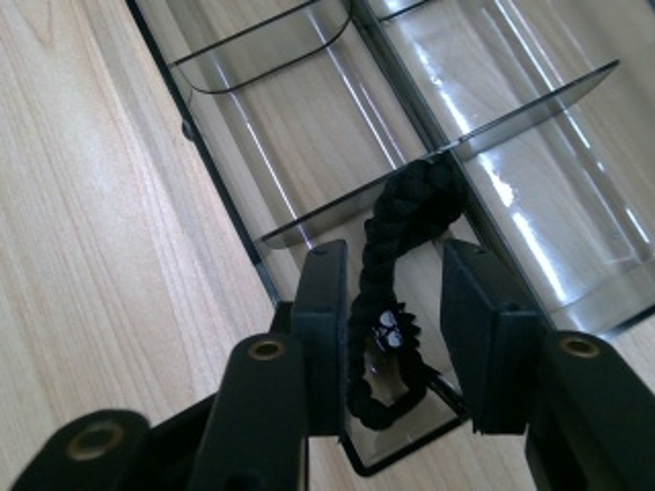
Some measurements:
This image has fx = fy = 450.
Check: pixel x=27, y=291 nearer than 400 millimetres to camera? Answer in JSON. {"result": true}
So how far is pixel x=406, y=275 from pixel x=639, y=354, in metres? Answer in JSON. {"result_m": 0.084}
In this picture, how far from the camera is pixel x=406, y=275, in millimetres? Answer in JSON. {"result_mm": 151}
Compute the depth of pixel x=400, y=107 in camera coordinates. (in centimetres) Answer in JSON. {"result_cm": 16.0}
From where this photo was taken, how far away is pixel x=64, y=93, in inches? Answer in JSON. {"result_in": 6.5}
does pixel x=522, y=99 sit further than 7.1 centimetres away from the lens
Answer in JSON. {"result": true}
